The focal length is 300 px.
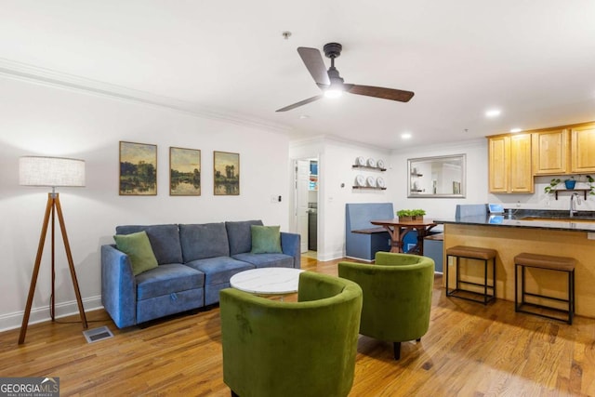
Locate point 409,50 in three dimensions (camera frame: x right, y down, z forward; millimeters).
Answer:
(926, -1221, 2510)

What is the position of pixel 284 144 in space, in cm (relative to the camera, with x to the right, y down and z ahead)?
(-23, -92, 521)

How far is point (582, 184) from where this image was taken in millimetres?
5164

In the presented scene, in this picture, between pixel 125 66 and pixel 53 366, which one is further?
pixel 125 66

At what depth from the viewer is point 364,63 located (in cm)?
275

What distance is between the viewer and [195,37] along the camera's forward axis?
7.68 ft

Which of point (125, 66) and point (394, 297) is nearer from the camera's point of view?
point (394, 297)

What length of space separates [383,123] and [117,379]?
4.63 meters

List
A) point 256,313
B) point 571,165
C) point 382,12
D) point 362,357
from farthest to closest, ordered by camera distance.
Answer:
point 571,165, point 362,357, point 382,12, point 256,313

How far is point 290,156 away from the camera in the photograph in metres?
6.59

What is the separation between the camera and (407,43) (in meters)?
2.39

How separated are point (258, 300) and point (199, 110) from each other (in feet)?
10.8

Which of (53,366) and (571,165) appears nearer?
(53,366)

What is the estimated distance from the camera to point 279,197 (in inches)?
202

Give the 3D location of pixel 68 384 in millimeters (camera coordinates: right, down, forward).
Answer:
(-1529, 1241, 2027)

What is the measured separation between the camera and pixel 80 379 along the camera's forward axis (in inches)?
81.8

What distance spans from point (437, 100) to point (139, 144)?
369 centimetres

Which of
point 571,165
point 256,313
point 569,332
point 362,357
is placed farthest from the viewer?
point 571,165

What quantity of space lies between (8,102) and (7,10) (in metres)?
1.21

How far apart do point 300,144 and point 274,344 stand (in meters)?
5.20

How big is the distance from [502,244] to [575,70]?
1952mm

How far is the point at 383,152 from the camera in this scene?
24.3ft

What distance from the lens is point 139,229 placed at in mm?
3438
